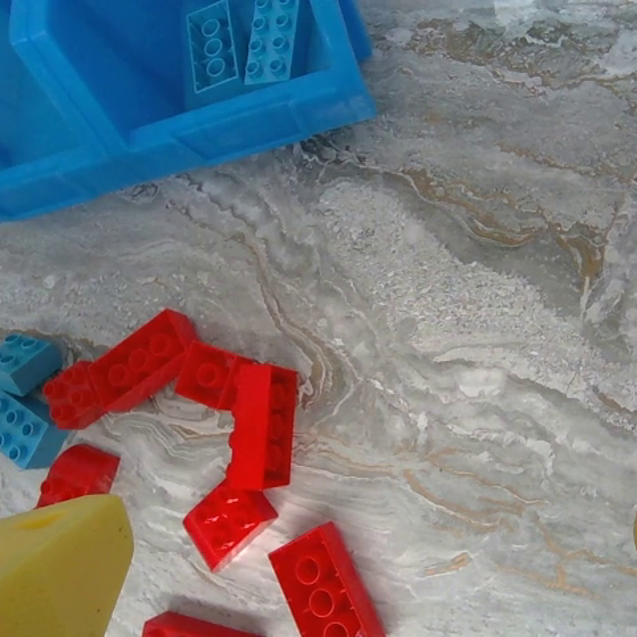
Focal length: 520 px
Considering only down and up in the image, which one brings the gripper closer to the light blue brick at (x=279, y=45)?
Up

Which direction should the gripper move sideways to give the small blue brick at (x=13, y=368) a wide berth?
Right

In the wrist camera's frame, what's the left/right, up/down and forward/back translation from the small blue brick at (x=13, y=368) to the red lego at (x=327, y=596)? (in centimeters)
20.0 centimetres right, 10.5 centimetres down, 6.5 centimetres back

